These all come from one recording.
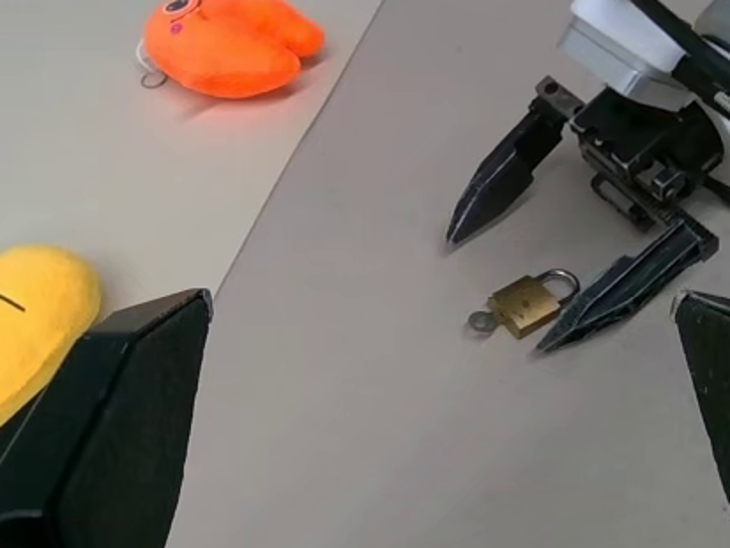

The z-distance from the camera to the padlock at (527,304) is 29.7cm.
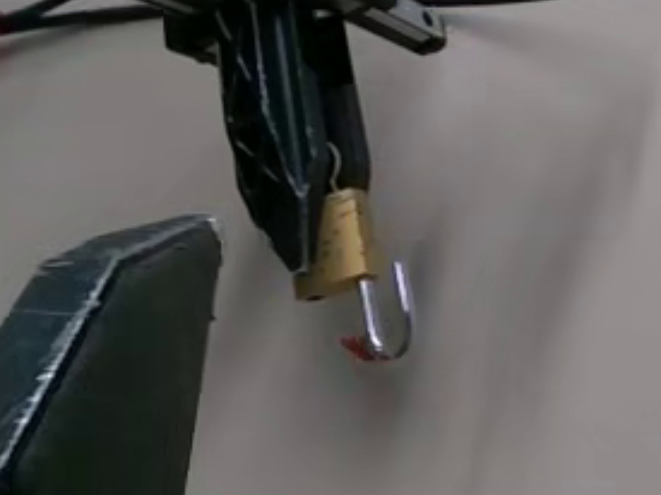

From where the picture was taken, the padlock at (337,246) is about 23.3cm away.
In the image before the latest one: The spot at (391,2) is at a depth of 48.7cm.
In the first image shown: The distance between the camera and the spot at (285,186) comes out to 36.8cm.
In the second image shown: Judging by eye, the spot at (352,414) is 27.9cm from the camera.
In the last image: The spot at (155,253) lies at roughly 8.6cm from the camera.
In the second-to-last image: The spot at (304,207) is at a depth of 35.6cm.
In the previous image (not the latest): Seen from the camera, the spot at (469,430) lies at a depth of 26.5cm.
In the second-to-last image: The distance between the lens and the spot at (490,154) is 33.5cm.
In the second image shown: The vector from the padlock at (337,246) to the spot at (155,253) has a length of 14.8cm.
